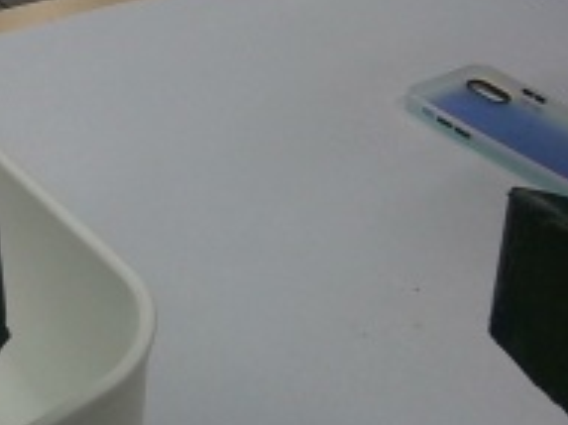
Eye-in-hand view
> Work out whether the point at 486,87 or the point at 10,212 is the more distant one.
[A] the point at 486,87
[B] the point at 10,212
[A] the point at 486,87
> Estimate the camera's range to the case at 533,126.
[A] 730 mm
[B] 407 mm
[B] 407 mm
> Which is more close to camera, the point at 102,81 or the point at 245,396?
[A] the point at 245,396
[B] the point at 102,81
[A] the point at 245,396
> Estimate how far from the lens the point at 168,31 is.
[A] 469 mm
[B] 259 mm
[A] 469 mm
> Please compare the point at 385,10 and the point at 346,203 and say which is nearer to the camera.
[A] the point at 346,203
[B] the point at 385,10
[A] the point at 346,203
> what is distance between the point at 385,10 and the case at 533,126
[A] 197 mm
[B] 109 mm
[A] 197 mm
